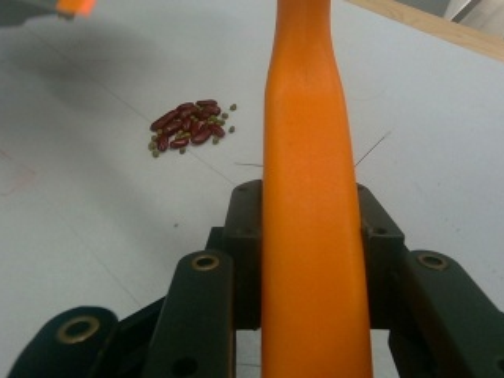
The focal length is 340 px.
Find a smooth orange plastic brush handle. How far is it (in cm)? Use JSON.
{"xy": [315, 322], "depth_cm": 6.9}
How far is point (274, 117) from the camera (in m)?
0.094
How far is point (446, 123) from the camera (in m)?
0.283
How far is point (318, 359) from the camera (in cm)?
6.6
